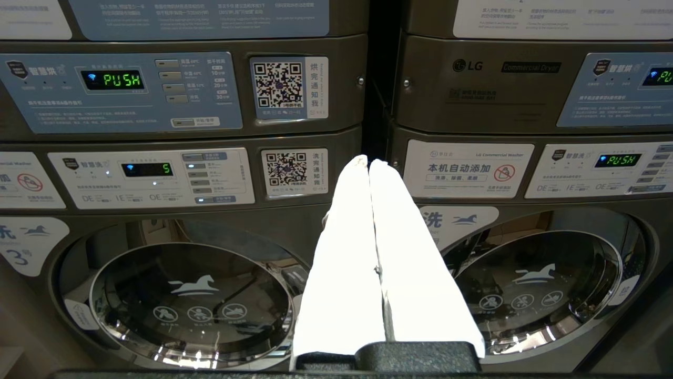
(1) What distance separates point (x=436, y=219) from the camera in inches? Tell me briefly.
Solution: 24.5 in.
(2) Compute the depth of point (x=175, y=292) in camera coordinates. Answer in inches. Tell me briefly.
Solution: That's 28.5 in.
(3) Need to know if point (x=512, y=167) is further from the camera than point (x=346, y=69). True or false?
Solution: true
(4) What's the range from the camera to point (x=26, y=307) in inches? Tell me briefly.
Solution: Somewhere near 30.2 in.
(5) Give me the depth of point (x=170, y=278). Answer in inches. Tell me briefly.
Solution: Its depth is about 27.6 in.
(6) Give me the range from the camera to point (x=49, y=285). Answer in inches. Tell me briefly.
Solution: Looks like 27.9 in.
